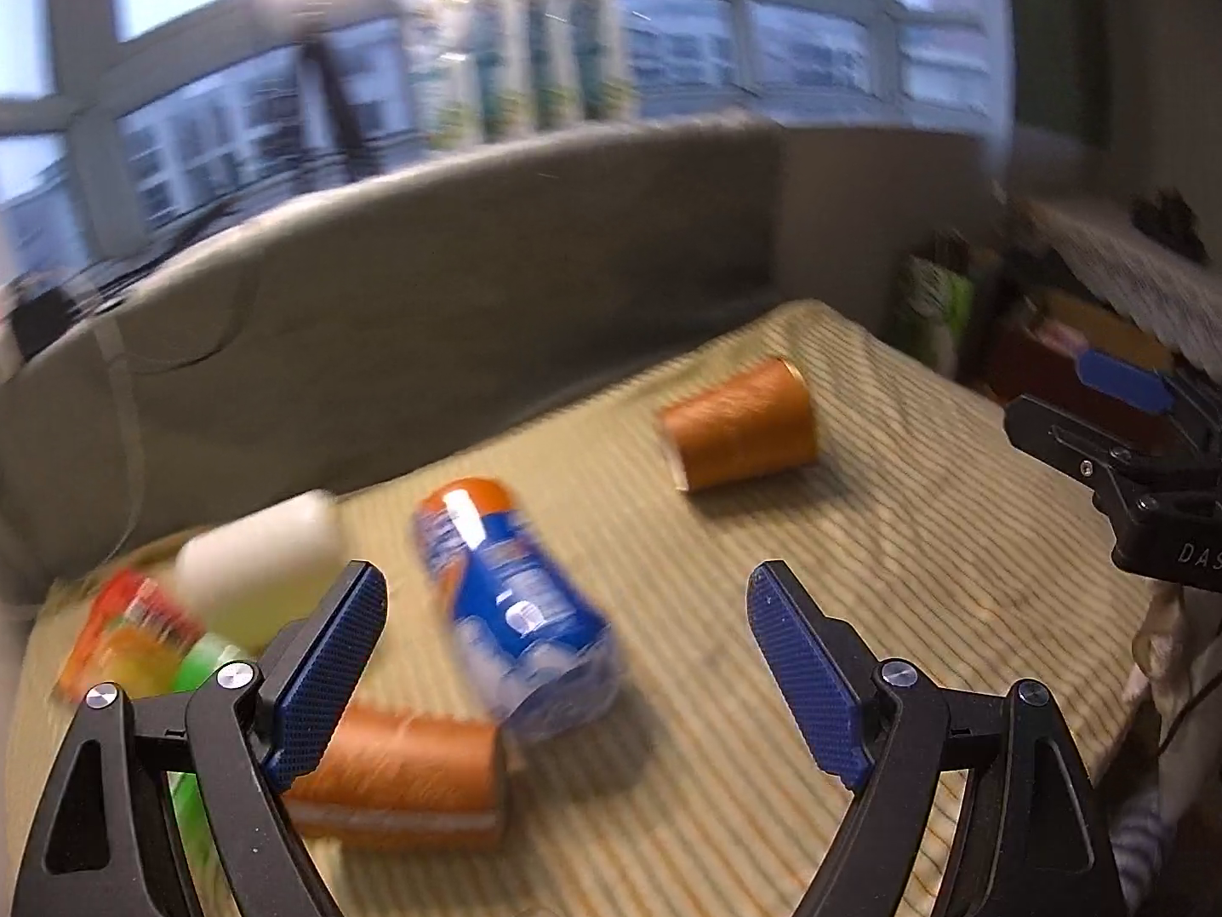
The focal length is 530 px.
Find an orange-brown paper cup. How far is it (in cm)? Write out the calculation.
Pixel: (745, 429)
Edge pixels: (726, 381), (752, 477)
Apparent size = √((752 − 726)² + (477 − 381)²) = 99 px
True size ≈ 5.8 cm
Depth = focal length × true size / apparent size = 530 × 5.8 / 99 = 31.1 cm
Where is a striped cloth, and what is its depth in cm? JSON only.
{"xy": [673, 828], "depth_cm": 16.3}
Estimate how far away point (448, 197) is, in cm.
34.9
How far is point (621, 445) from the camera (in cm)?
36.2
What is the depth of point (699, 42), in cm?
111.8
